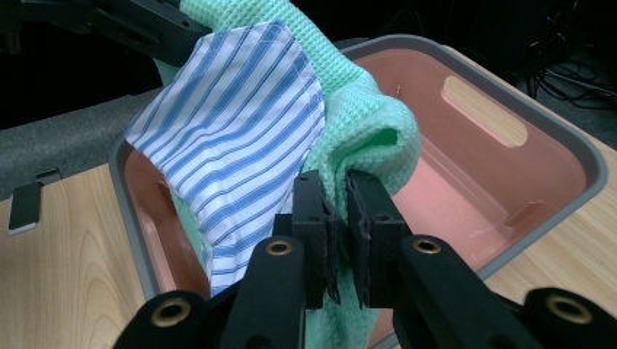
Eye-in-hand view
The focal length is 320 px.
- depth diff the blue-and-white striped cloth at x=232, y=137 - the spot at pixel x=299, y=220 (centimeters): 6
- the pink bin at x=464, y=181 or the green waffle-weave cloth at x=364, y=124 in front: green waffle-weave cloth
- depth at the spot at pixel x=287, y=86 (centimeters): 14
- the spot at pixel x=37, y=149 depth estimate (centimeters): 130
